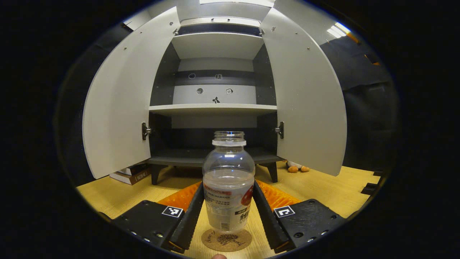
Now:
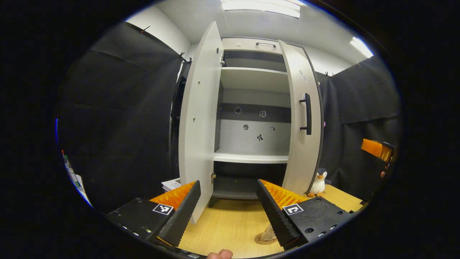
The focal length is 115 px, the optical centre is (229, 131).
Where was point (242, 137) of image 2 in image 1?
[195, 100]
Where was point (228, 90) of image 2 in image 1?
[184, 60]
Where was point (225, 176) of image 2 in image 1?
[179, 148]
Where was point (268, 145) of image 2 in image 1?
hidden
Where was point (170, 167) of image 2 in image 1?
hidden
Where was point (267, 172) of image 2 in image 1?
hidden
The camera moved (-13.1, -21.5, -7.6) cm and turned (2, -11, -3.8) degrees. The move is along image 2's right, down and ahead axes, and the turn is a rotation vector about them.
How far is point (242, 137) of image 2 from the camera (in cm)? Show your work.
Same point in image 1: (195, 100)
Lens distortion: too large to triangulate
Depth ≈ 70.6 cm
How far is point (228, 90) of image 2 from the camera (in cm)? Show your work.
Same point in image 1: (184, 60)
Lens distortion: too large to triangulate
Depth ≈ 70.2 cm
